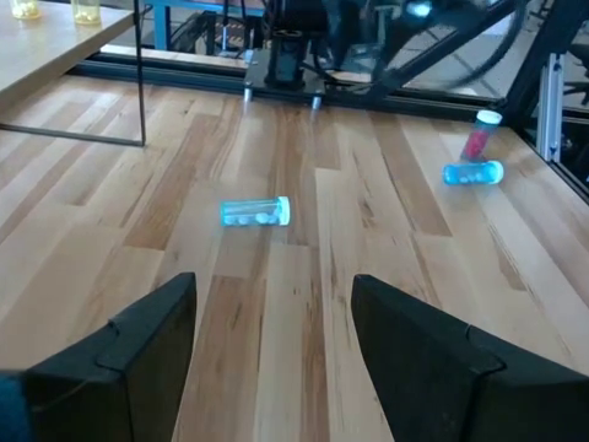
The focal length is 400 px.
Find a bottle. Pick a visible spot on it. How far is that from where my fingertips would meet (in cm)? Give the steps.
Where the fingertips would meet: pixel (282, 293), depth ≈ 11.0 cm
Bottle: pixel (465, 172), depth ≈ 45.8 cm
Forward = object depth − fingertip depth = 45.8 − 11.0 = 34.8 cm
Right of the fingertips ≈ 24.5 cm
Down from the fingertips ≈ -7.9 cm
Distance = √(forward² + right² + down²) = √(34.8² + 24.5² + (-7.9)²) = 43.3 cm
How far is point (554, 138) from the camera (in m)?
0.539
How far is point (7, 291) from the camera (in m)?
0.290
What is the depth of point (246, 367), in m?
0.258
